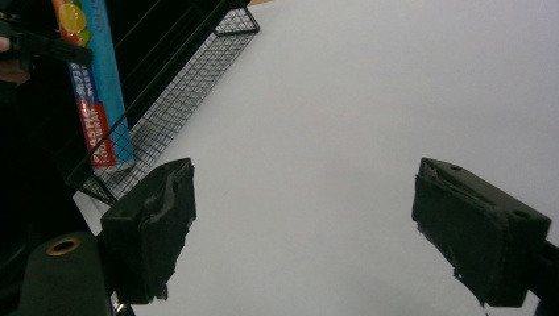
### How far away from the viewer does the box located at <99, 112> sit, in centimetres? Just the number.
39.5

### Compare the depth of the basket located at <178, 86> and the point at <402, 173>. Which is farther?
basket located at <178, 86>

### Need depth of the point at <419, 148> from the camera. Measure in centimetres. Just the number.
22.4

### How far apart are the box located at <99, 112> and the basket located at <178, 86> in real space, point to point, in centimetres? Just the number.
16.0

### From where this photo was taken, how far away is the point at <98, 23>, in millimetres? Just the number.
369

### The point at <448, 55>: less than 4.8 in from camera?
No.

